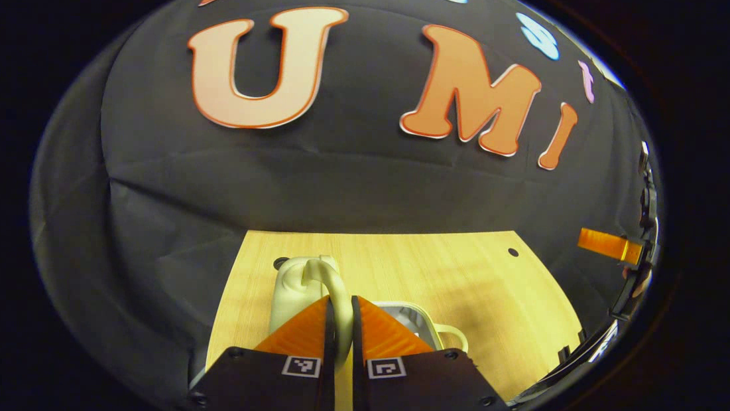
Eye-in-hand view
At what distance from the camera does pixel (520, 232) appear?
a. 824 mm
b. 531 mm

a

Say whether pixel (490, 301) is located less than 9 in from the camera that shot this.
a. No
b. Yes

a

